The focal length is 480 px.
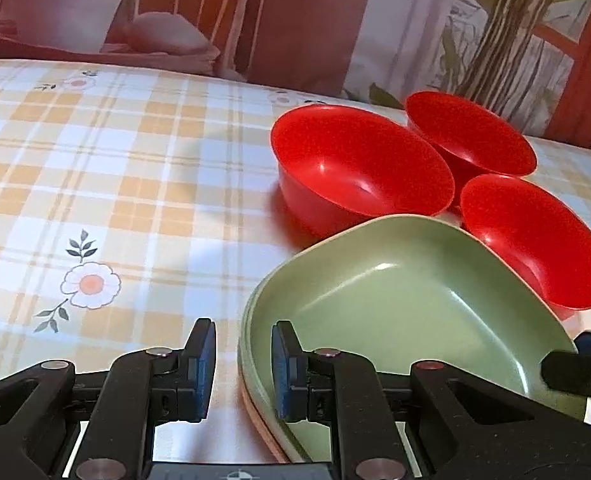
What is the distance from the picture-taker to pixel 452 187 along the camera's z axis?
0.29m

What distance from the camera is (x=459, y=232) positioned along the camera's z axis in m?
0.23

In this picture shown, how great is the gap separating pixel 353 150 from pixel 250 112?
11.4 centimetres

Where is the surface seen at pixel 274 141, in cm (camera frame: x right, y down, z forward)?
(-1.2, -5.8, 27.6)

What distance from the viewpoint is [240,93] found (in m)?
0.42

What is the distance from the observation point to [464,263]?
233mm

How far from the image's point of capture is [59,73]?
1.263 feet

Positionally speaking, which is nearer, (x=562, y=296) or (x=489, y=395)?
(x=489, y=395)

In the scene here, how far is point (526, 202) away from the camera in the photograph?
1.035 ft

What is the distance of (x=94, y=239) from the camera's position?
25.5 centimetres

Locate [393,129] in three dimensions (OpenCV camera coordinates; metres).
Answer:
(0.070, -0.077, 0.324)

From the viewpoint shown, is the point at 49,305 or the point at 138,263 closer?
the point at 49,305

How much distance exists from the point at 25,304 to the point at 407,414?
0.20 metres

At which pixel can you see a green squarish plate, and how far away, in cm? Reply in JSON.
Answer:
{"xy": [409, 317], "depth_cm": 22.3}

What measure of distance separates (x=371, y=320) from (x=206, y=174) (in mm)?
164

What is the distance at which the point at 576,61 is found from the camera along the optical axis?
1.683 ft

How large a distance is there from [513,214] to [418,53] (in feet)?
0.93

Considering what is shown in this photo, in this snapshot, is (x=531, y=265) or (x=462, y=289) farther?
(x=531, y=265)
